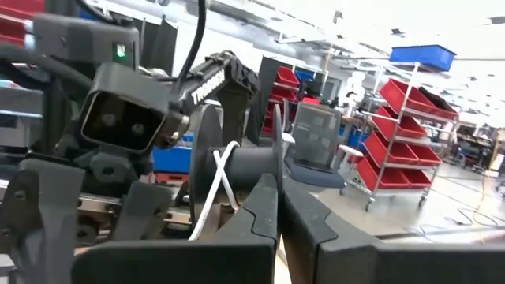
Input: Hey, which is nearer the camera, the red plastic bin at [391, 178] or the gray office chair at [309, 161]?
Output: the gray office chair
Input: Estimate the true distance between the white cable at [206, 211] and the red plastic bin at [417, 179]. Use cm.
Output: 398.3 cm
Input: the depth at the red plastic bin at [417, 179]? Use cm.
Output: 339.2 cm
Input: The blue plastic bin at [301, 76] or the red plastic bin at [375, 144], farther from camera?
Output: the blue plastic bin
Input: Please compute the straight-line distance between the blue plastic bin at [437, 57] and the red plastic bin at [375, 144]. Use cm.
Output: 112.8 cm
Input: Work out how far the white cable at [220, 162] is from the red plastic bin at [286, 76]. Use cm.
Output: 506.7 cm
